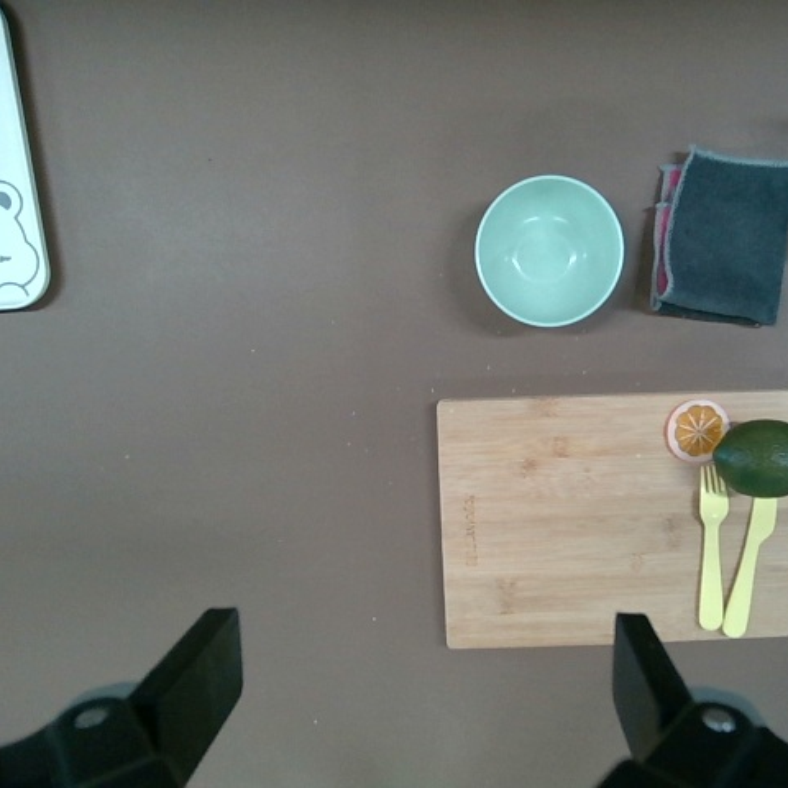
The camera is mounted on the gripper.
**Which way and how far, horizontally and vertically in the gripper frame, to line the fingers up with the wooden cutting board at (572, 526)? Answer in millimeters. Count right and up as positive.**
104, -109

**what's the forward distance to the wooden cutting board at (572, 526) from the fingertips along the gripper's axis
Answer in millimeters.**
414

